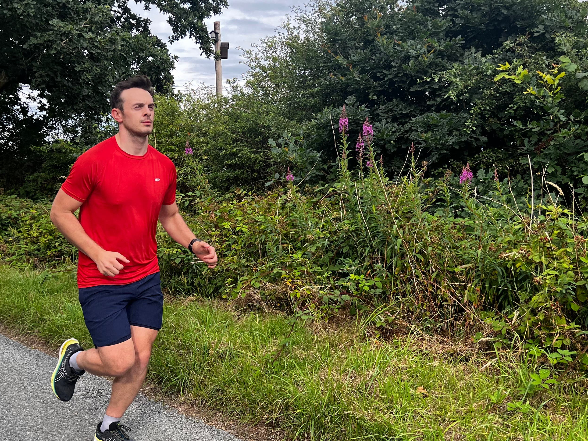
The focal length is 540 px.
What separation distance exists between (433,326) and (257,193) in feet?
19.1

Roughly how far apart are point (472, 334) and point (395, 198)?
54.6 inches

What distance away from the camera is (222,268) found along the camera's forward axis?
5.37 meters

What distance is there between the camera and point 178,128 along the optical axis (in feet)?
44.7

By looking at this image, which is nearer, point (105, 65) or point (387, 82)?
point (387, 82)

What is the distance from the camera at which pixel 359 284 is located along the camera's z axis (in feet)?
14.1

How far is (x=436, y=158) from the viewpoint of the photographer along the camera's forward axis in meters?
6.95

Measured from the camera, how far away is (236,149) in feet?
36.7

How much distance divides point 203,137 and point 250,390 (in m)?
9.58

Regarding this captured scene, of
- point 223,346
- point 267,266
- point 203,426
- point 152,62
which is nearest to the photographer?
point 203,426

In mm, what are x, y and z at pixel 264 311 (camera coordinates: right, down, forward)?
(-266, 803, 4682)

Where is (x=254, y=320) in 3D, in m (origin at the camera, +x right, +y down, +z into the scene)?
(-0.32, 0.80, 4.26)

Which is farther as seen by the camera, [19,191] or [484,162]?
[19,191]

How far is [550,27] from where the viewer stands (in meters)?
7.50

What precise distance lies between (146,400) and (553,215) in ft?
10.3

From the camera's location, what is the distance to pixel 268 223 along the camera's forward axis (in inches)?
207

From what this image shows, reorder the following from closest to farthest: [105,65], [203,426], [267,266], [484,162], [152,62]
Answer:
[203,426] < [267,266] < [484,162] < [105,65] < [152,62]

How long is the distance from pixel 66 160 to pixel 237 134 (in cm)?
467

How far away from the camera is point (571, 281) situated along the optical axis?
141 inches

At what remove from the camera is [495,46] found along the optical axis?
8.00 metres

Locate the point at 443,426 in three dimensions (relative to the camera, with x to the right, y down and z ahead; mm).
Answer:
(747, 1042, 2722)

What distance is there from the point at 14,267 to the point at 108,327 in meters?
4.77

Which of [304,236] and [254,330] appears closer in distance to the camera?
[254,330]
